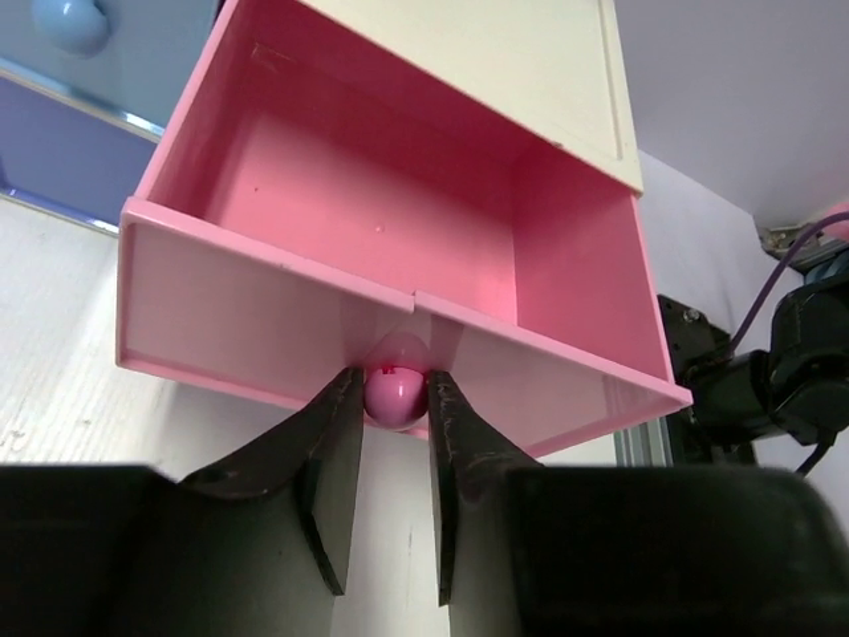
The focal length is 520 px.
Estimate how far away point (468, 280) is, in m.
0.231
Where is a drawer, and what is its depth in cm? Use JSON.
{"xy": [334, 211], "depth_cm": 20.9}
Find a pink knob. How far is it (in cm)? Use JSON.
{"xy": [395, 397], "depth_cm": 14.0}
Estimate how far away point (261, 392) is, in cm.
16.1
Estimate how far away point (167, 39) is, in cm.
15.8
